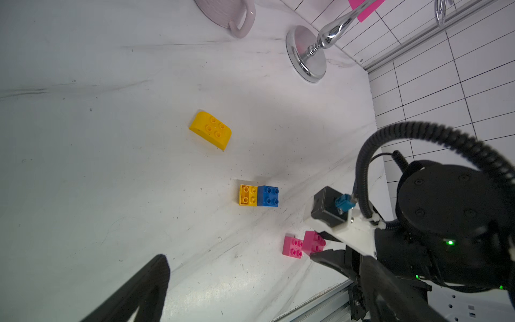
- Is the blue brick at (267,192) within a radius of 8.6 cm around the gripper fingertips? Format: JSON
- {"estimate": false}
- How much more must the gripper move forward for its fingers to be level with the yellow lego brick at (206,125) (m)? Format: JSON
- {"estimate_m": 0.209}
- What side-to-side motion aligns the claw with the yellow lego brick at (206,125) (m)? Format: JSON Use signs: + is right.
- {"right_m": -0.091}
